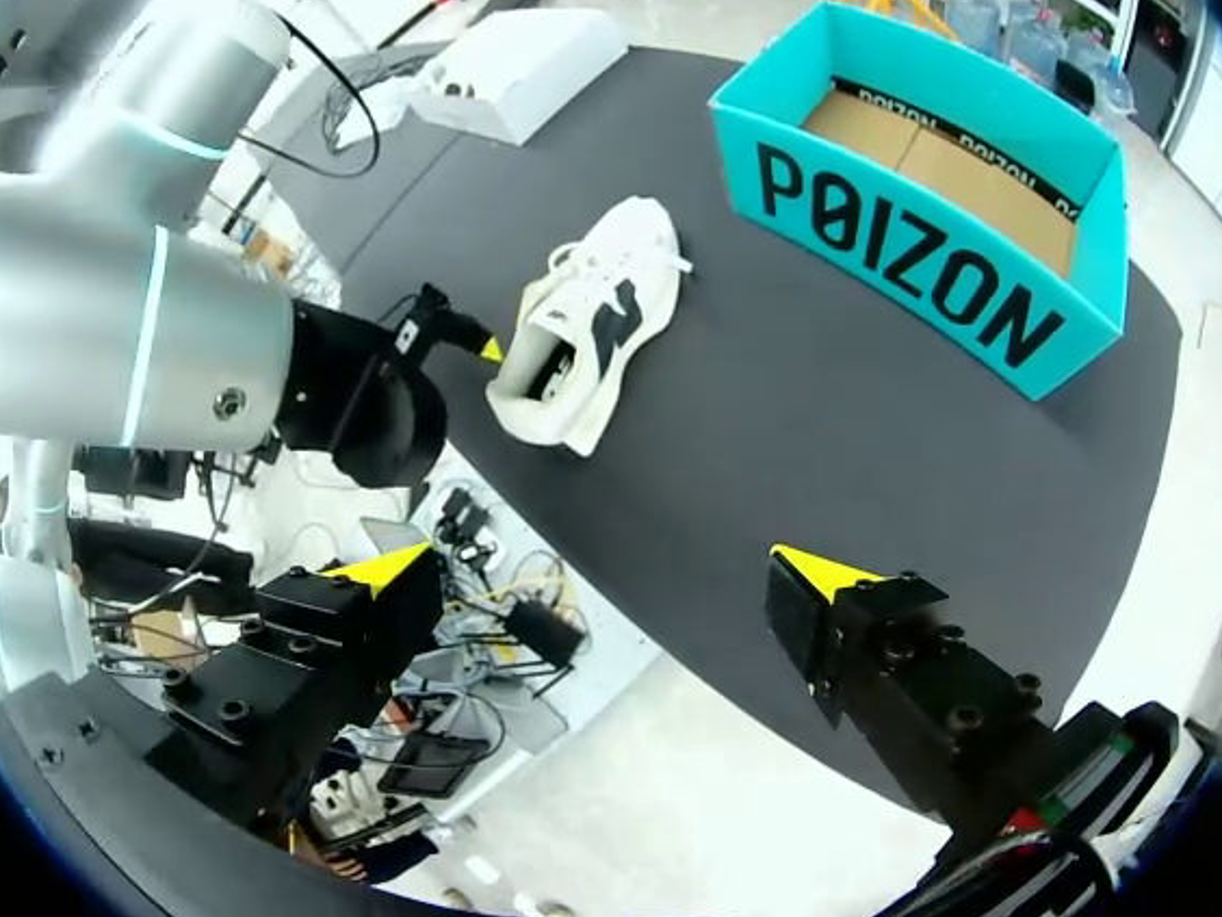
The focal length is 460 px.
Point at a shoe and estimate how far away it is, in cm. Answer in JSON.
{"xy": [590, 313], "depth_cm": 39.6}
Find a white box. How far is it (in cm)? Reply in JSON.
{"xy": [514, 66], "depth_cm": 69.3}
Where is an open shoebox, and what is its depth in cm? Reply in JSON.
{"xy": [928, 207], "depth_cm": 26.1}
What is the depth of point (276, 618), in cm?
6.3
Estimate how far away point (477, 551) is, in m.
1.149
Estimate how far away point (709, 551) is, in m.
0.386
